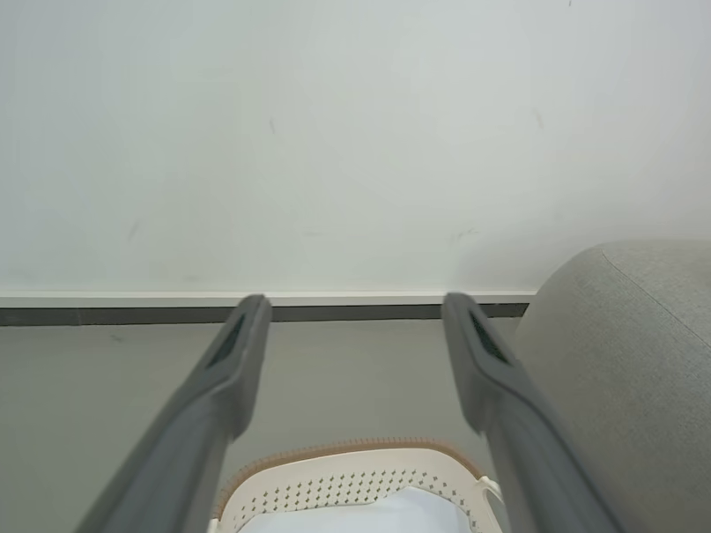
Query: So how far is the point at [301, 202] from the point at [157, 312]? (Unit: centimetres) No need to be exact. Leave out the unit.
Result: 33
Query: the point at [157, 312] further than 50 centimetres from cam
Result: Yes.
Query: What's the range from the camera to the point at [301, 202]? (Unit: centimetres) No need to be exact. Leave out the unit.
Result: 70
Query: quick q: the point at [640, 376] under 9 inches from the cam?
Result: No.
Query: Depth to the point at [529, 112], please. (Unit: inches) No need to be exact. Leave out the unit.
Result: 28
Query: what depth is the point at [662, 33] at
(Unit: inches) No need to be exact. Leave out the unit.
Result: 27
